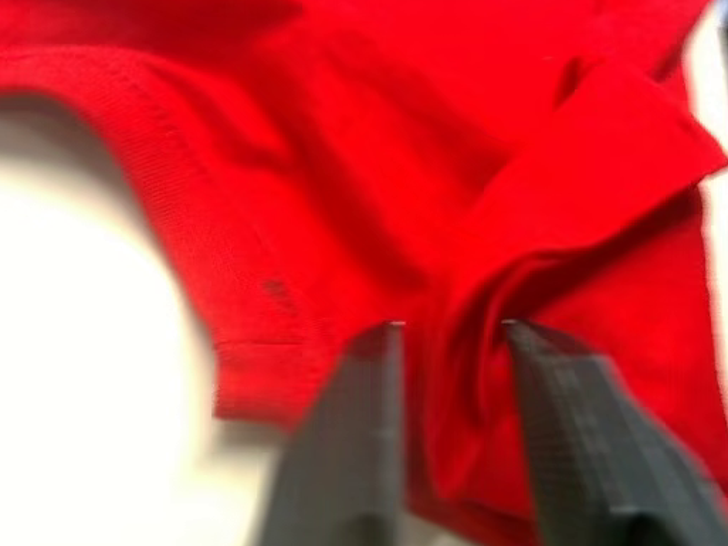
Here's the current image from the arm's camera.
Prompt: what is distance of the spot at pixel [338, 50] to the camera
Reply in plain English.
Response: It's about 12.6 centimetres away.

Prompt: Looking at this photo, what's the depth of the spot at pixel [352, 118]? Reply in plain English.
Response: Around 12.3 centimetres.

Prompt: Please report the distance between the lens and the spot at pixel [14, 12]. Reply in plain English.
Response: Roughly 11.9 centimetres from the viewpoint.

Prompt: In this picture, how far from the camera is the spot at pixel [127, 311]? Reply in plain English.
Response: 11.9 centimetres, roughly.

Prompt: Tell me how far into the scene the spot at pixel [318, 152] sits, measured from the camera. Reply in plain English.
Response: Looks like 12.0 centimetres.

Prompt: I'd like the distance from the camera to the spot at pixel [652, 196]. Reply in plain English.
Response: 11.4 centimetres.

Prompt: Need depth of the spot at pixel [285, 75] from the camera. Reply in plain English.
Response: 12.3 centimetres.

